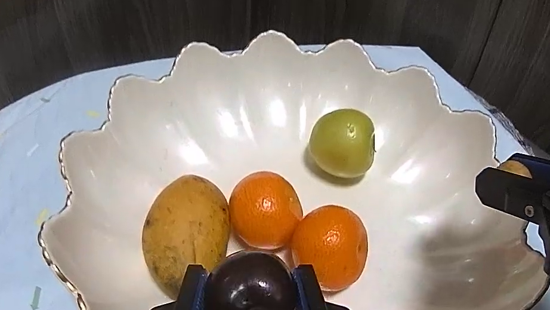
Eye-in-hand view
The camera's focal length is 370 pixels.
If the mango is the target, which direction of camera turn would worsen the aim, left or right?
right

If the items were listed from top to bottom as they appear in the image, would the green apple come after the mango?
no

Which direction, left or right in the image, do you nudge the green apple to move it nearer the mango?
left

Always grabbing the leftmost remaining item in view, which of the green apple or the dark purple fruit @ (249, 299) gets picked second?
the green apple

